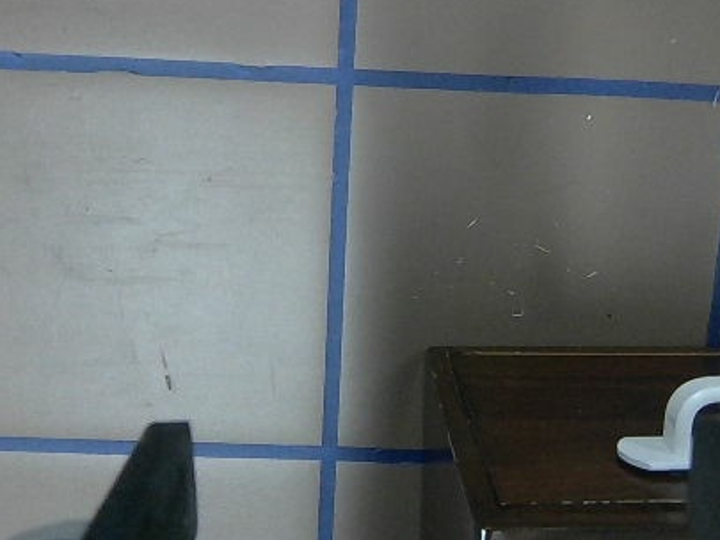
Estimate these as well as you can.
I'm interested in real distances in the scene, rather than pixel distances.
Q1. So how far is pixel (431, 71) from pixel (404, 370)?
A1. 18.4 cm

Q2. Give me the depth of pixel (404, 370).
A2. 52.3 cm

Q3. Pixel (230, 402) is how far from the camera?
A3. 52.8 cm

